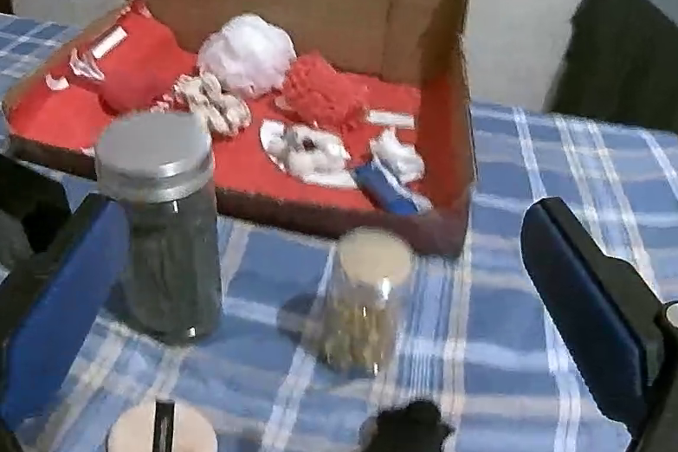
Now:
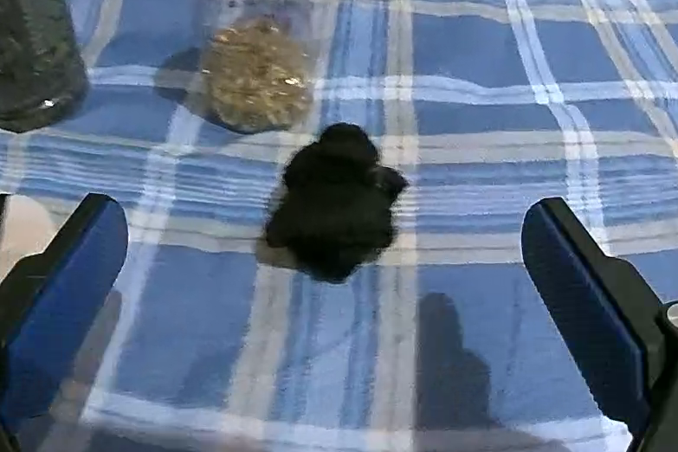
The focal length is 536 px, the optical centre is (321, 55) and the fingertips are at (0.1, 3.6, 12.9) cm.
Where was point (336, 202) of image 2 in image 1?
[408, 441]
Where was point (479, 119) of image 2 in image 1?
[506, 383]
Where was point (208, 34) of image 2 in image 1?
[323, 295]
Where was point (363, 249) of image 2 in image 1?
out of view
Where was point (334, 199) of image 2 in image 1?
[407, 438]
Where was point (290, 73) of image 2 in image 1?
[382, 337]
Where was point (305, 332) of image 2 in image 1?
out of view
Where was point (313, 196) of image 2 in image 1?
[394, 434]
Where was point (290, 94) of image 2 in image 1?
[380, 352]
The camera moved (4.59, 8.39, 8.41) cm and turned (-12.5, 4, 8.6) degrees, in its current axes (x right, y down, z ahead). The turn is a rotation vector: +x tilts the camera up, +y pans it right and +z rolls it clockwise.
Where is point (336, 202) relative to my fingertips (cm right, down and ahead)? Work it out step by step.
Match in image 1: (408, 441)
Lens distortion: too large to triangulate
Depth by eye ≈ 14.8 cm
Right of the camera = (x - centre x) × depth / focal length = (336 - 321) × 14.8 / 536 = 0.4 cm
Down from the camera = (y - centre y) × depth / focal length = (202 - 55) × 14.8 / 536 = 4.1 cm
From the fingertips = (right, down, depth) - fingertips = (0.4, 4.1, 14.8) - (0.1, 3.6, 12.9) = (0.3, 0.5, 1.9) cm
Between the fingers? no
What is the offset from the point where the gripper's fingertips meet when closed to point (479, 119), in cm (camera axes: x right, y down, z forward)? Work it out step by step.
Match in image 1: (506, 383)
Lens distortion: too large to triangulate
Depth by eye ≈ 19.9 cm
Right of the camera ≈ 6.1 cm
Down from the camera ≈ 2.5 cm
From the fingertips = (right, down, depth) - fingertips = (6.1, 2.5, 19.9) - (0.1, 3.6, 12.9) = (6.0, -1.1, 7.0) cm
Between the fingers? no
